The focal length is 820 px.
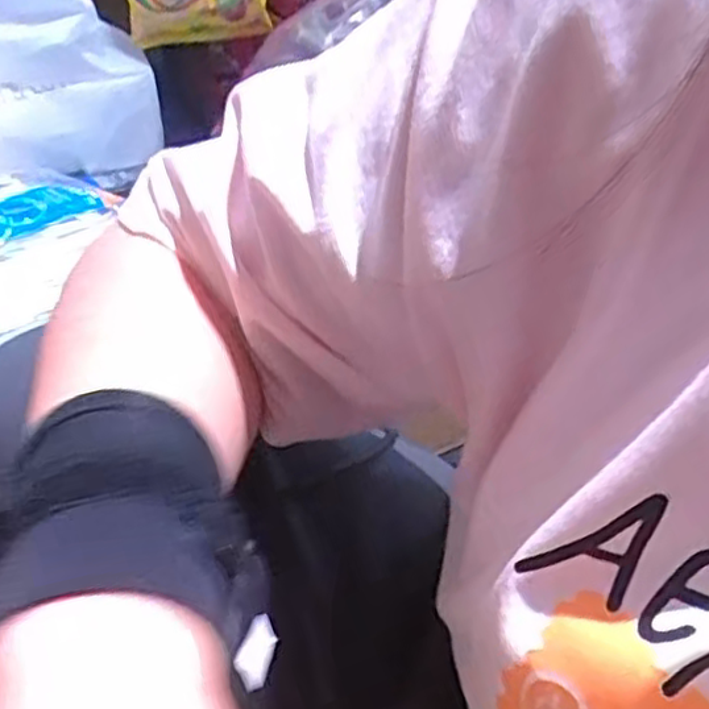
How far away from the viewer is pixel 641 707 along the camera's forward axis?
7.54 inches

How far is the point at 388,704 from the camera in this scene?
0.373 m

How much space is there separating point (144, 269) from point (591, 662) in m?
0.213

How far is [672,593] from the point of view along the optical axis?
0.206 metres

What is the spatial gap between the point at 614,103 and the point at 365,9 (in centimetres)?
71.2

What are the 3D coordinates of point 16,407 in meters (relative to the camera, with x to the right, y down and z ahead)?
(-0.167, 0.026, 0.390)

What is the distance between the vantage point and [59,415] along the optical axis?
24.5cm

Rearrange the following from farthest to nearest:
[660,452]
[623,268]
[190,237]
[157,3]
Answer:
[157,3]
[190,237]
[623,268]
[660,452]

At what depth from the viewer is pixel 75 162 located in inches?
40.40

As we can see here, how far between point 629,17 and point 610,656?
0.480ft

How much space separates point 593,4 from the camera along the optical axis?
7.71 inches

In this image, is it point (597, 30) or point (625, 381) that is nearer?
point (597, 30)

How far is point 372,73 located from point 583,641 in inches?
6.77

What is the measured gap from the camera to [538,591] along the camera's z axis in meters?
0.222

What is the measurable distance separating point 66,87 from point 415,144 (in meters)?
0.858

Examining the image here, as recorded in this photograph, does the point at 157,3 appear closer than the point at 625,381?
No

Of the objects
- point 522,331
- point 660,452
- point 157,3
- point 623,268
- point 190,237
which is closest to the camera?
point 660,452

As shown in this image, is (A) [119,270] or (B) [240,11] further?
(B) [240,11]

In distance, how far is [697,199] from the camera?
20.6 centimetres

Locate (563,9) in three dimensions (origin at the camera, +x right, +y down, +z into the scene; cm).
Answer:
(4.5, -7.6, 19.9)

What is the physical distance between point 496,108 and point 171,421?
12.6cm

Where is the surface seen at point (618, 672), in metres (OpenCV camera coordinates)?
(0.063, 0.077, 0.199)

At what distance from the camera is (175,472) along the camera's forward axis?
0.753 ft
